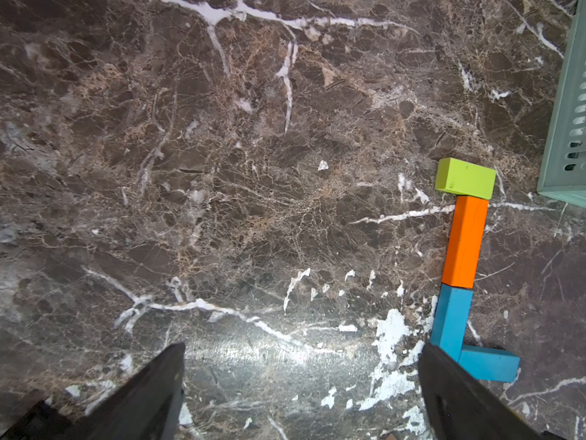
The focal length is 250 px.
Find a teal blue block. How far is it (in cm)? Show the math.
Pixel: (455, 298)
Endpoints: (434, 319), (466, 325)
Apparent size = sqrt((466 - 434)**2 + (325 - 319)**2) = 33 px
Actual size ~ 3.5 cm
Distance = focal length * actual size / apparent size = 250 * 3.5 / 33 = 26.5 cm
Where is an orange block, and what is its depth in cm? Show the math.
Pixel: (472, 206)
Endpoints: (449, 239), (480, 245)
Apparent size = sqrt((480 - 449)**2 + (245 - 239)**2) = 32 px
Actual size ~ 3.3 cm
Distance = focal length * actual size / apparent size = 250 * 3.3 / 32 = 25.8 cm
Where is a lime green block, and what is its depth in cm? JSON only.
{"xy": [462, 178], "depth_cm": 25.0}
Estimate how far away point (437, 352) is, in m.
0.093
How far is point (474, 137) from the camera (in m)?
0.267
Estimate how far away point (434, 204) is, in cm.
26.1
